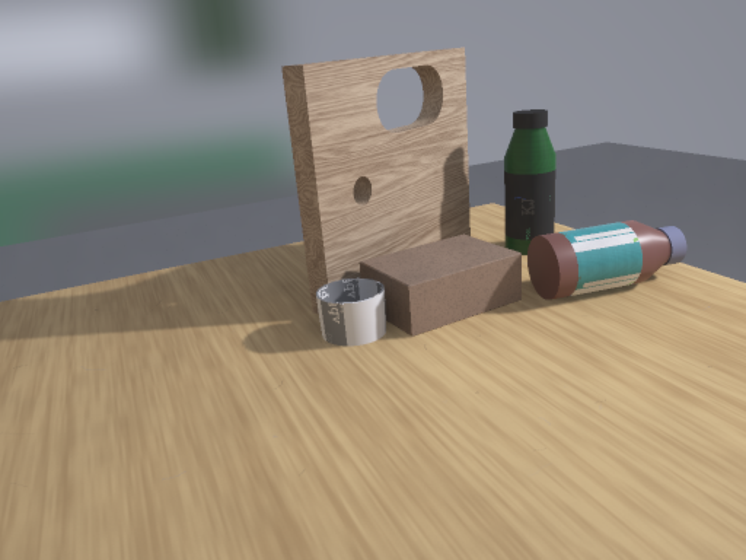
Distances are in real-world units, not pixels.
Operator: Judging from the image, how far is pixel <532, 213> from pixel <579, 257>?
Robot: 117 mm
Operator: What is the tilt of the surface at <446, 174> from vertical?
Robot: 0°
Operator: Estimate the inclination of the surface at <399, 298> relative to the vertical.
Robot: 0°
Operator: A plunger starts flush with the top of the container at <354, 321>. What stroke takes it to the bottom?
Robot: 29 mm
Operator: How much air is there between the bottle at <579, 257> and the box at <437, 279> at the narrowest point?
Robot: 16 mm
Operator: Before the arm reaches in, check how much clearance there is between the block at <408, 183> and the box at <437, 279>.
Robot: 9 mm
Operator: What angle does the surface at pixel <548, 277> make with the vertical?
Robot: 0°
